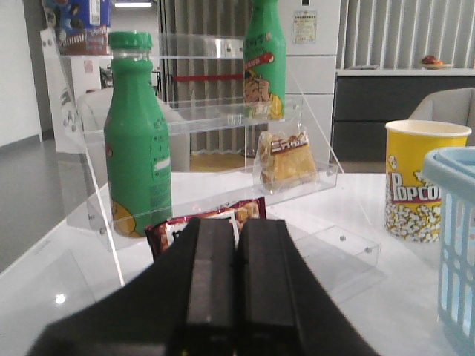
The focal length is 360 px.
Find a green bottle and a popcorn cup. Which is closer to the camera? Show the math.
Green bottle: pixel (136, 127), depth: about 36.0 cm
Popcorn cup: pixel (413, 198), depth: about 56.5 cm
Comparison: 36.0 < 56.5
Answer: green bottle
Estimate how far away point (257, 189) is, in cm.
48.0
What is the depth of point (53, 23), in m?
0.445
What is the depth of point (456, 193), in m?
0.312
